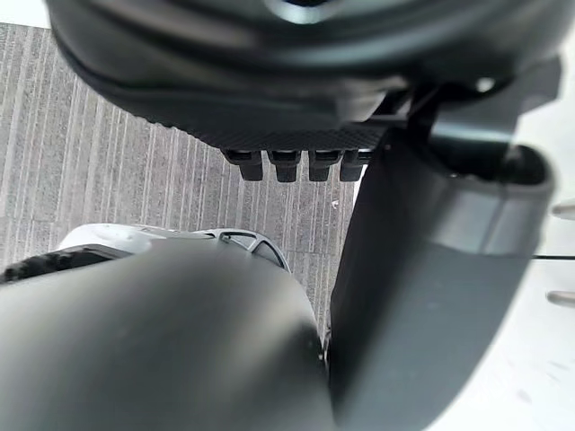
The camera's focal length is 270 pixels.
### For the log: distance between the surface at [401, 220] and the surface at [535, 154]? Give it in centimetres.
I get 2.3 cm.

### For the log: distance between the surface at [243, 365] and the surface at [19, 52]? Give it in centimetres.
I get 88.8 cm.

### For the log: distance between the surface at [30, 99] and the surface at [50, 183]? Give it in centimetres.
I get 19.1 cm.

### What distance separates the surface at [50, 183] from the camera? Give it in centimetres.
56.2 cm, roughly.

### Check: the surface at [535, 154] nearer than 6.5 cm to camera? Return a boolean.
True

